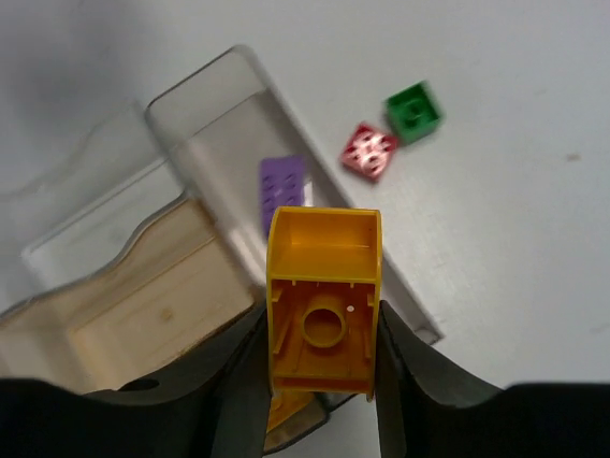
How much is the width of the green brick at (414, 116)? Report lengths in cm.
I'd estimate 3.5 cm.

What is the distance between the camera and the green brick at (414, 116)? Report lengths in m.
0.305 m from the camera.

